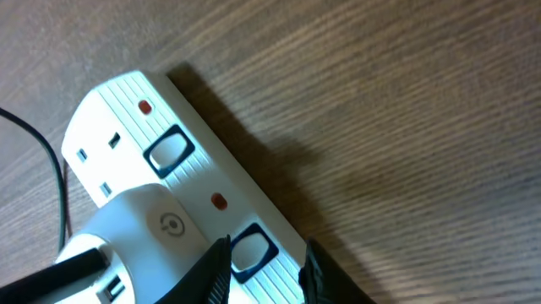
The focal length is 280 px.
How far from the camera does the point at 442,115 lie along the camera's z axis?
0.312 feet

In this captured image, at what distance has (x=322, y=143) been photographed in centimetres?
11.2

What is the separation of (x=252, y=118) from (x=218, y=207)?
0.137 ft

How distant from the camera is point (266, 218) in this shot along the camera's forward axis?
10.9 centimetres

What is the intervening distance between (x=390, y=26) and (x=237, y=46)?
63mm

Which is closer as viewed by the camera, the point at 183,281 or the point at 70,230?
the point at 183,281

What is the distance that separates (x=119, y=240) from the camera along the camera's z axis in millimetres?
83

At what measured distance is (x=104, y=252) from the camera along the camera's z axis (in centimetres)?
8.2

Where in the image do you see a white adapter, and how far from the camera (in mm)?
(144, 232), 86 mm

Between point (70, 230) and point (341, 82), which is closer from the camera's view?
point (341, 82)

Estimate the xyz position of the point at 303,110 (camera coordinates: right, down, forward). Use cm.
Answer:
(1.5, -1.7, 11.4)

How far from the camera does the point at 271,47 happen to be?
0.116 metres

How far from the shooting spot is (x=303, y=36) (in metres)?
0.110

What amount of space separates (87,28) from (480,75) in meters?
0.193

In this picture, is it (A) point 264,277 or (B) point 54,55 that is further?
(B) point 54,55

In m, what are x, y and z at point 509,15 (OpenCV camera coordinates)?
(0.075, -0.042, 0.085)

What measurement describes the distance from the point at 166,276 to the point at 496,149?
0.114 m

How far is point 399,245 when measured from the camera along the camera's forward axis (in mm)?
105

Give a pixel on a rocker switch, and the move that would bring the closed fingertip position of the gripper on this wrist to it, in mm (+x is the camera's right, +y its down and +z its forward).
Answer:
(252, 252), offset (-6, 4, 10)
